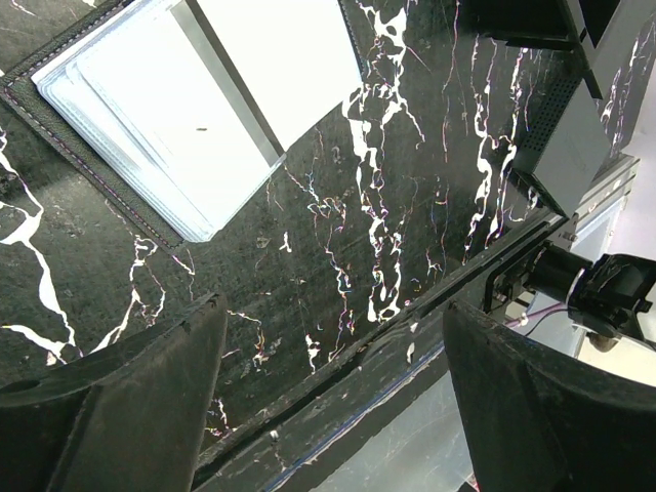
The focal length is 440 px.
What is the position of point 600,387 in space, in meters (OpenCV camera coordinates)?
(0.045, 0.023, 0.071)

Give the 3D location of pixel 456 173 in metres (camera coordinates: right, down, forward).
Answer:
(0.111, -0.062, 0.381)

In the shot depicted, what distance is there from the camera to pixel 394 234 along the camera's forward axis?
358 mm

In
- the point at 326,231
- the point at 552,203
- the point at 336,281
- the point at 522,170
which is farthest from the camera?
the point at 552,203

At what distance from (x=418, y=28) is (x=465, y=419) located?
25.0 cm

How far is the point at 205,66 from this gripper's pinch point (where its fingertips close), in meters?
0.117

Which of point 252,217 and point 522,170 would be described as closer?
point 252,217

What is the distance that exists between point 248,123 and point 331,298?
0.165 metres

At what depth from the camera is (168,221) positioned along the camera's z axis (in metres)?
0.215

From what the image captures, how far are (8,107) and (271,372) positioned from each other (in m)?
0.231

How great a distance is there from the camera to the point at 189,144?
0.647 ft

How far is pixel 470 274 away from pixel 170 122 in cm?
37.3

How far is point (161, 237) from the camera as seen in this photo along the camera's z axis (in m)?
0.227

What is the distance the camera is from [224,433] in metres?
0.324

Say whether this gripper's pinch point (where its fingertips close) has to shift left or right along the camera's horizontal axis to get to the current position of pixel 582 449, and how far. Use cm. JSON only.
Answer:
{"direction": "right", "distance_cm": 3.6}

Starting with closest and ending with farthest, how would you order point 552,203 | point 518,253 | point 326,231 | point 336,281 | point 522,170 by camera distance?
point 326,231, point 336,281, point 522,170, point 552,203, point 518,253

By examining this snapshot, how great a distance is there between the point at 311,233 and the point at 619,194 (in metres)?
0.624

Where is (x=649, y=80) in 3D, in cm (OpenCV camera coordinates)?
(45.4, -23.4, 60.8)

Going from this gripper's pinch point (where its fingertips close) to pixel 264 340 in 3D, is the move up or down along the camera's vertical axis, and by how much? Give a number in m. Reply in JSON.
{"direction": "down", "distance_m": 0.047}

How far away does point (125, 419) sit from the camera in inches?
3.21

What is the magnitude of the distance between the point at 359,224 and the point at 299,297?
0.224ft

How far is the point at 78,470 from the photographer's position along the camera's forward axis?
0.067 m

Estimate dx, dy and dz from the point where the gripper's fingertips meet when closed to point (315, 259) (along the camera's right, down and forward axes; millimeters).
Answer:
(-10, -9, 160)

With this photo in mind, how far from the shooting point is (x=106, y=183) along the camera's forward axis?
197mm

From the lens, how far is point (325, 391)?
0.389 metres

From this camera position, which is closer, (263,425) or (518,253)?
(263,425)

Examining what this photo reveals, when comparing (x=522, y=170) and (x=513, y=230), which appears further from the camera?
(x=513, y=230)
